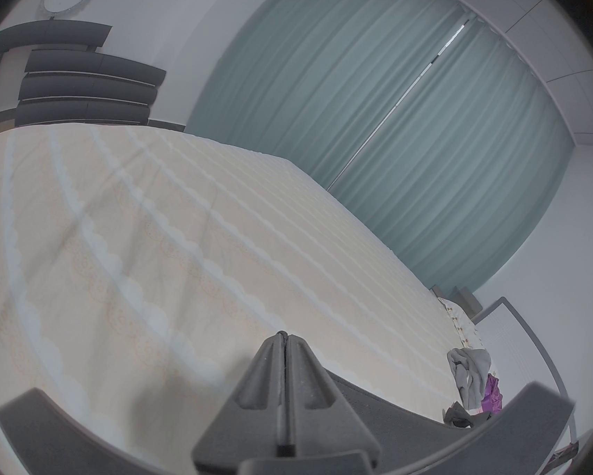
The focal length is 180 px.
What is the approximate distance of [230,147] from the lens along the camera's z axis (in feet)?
1.857

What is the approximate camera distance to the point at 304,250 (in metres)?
0.325

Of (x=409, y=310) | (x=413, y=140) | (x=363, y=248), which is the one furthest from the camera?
(x=413, y=140)

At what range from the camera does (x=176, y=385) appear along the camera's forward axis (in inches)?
3.10

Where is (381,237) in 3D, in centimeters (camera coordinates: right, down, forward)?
(70.1, -0.8, 142.7)

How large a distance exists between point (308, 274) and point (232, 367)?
184mm

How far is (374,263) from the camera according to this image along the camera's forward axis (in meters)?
0.577

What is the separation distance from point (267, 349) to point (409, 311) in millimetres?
558

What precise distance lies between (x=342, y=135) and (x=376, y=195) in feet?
1.728

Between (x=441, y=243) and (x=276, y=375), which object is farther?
(x=441, y=243)

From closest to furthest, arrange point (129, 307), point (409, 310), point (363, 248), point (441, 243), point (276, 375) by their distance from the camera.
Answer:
point (276, 375), point (129, 307), point (409, 310), point (363, 248), point (441, 243)

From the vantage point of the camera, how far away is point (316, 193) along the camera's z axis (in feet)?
2.746

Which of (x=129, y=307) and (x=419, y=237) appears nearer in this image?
(x=129, y=307)

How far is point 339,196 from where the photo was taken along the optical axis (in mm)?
1427

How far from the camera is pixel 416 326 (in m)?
0.423

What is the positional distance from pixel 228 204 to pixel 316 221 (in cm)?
27.6

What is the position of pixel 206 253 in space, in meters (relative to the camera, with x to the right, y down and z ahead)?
(-0.096, 0.017, 0.179)

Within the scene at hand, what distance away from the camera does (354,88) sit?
113.6cm

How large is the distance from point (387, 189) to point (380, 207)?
146 millimetres

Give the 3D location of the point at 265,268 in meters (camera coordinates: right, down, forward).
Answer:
(-0.039, 0.039, 0.223)

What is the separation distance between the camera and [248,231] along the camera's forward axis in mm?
259

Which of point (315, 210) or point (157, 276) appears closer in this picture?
point (157, 276)

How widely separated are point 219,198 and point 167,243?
138 mm
